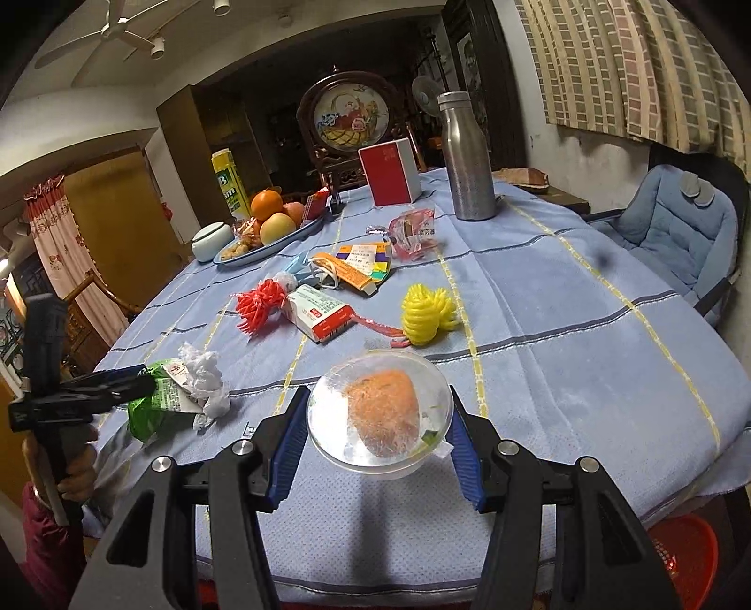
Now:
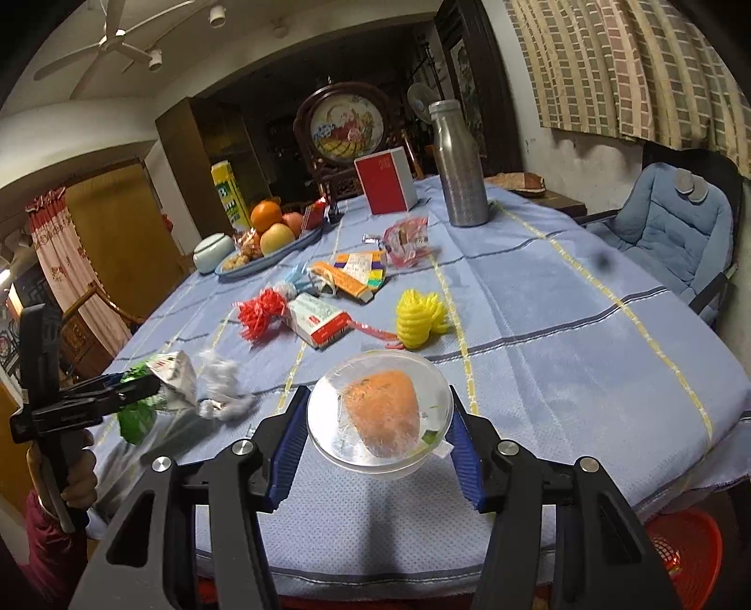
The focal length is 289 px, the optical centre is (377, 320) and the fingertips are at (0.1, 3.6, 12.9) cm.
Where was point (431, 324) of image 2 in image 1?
[439, 320]
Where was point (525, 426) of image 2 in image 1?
[537, 432]
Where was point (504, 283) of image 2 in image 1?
[513, 280]
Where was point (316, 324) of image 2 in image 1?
[317, 318]
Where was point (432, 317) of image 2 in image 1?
[440, 313]
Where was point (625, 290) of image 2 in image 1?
[635, 292]
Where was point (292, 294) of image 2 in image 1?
[292, 286]
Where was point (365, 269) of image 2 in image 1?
[369, 261]
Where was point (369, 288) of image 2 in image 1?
[373, 281]
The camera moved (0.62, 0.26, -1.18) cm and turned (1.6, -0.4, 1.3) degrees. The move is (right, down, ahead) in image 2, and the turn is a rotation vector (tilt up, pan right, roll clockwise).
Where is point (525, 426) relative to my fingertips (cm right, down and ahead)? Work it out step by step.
Match in image 1: (537, 432)
Lens distortion: too large to triangulate
Depth by eye ≈ 15.1 cm
Right of the camera ≈ 9.0 cm
Down from the camera ≈ 6.5 cm
Offset = (right, down, depth) - fingertips = (9.0, 6.5, 15.1) - (0.1, 3.6, 12.9) = (8.9, 2.9, 2.2) cm
Between the fingers? no
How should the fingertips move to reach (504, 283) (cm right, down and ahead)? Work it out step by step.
Match in image 1: (513, 280)
Lens distortion: too large to triangulate
Depth by eye ≈ 28.4 cm
Right of the camera ≈ 13.5 cm
Down from the camera ≈ -3.9 cm
Offset = (right, down, depth) - fingertips = (13.5, -3.9, 28.4) - (0.1, 3.6, 12.9) = (13.4, -7.5, 15.5) cm
Between the fingers? no
